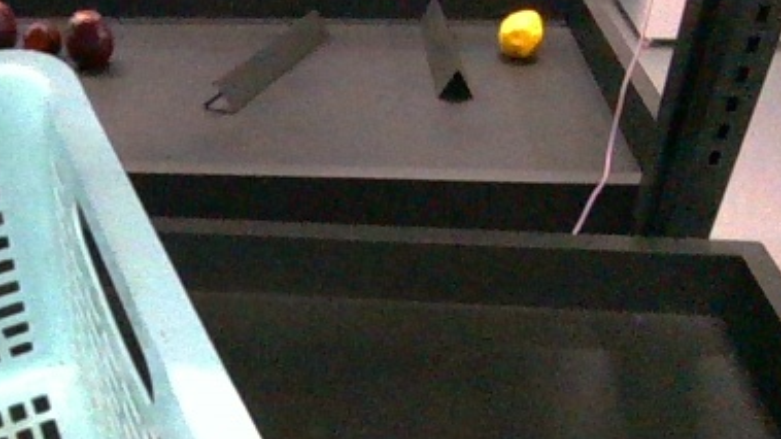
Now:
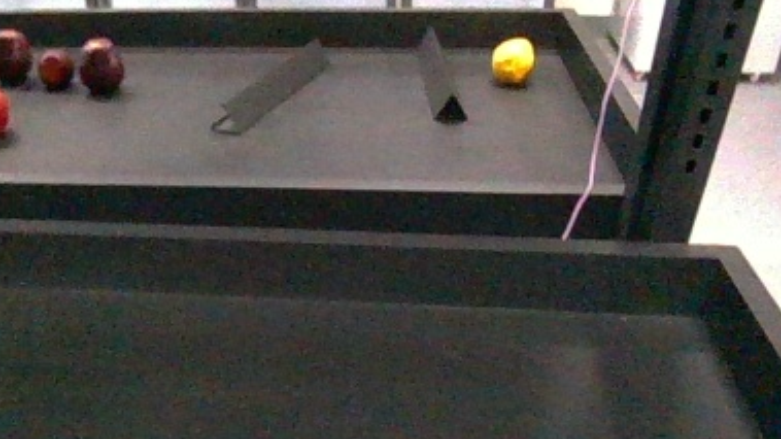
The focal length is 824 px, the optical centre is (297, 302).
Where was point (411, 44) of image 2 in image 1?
[413, 15]
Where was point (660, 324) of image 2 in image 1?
[678, 325]
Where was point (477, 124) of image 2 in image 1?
[482, 103]
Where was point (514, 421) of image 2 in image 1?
[524, 435]
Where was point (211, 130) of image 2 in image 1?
[203, 109]
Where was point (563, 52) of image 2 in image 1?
[573, 24]
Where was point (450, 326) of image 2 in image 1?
[455, 327]
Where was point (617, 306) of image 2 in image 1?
[632, 305]
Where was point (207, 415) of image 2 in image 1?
hidden
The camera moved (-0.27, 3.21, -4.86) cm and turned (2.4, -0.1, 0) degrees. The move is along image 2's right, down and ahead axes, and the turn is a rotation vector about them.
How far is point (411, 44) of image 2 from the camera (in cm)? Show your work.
In image 1: (413, 15)
Lens distortion: small
With the camera's turn undone = (413, 15) rotated by (-2.4, 0.1, 0) degrees = (413, 53)
Parallax in y = 53 − 44 = 9 px, too small to triangulate
Estimated depth ≈ 158.7 cm
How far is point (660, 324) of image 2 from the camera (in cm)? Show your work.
In image 1: (678, 325)
Lens distortion: small
With the camera's turn undone = (678, 325) rotated by (-2.4, 0.1, 0) degrees = (681, 360)
Parallax in y = 360 − 324 = 36 px
Pixels from centre = 360 − 302 = 58 px
Depth = (focal length × move down − pixels from centre × move ahead) ÷ parallax = (824 × 3.21 − 58 × (-4.86)) ÷ 36 = (2645.04 − (-281.88)) ÷ 36 = 2926.92 ÷ 36 = 81.3 cm
